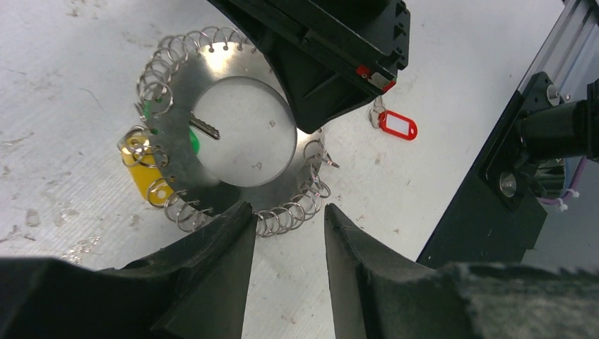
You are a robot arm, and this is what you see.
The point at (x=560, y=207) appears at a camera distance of 39.9 centimeters.
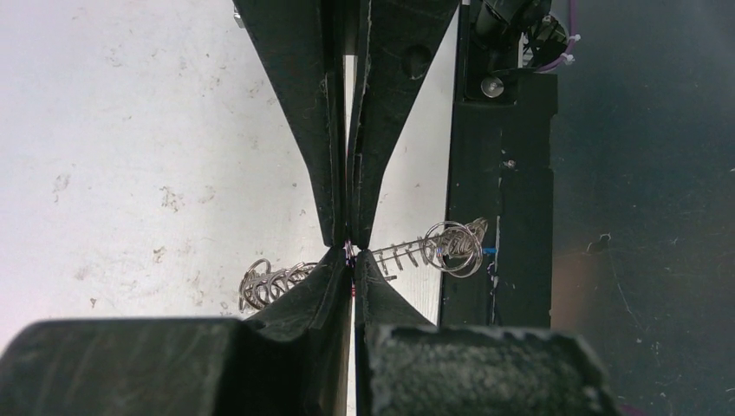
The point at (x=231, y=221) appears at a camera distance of 47.1 centimeters.
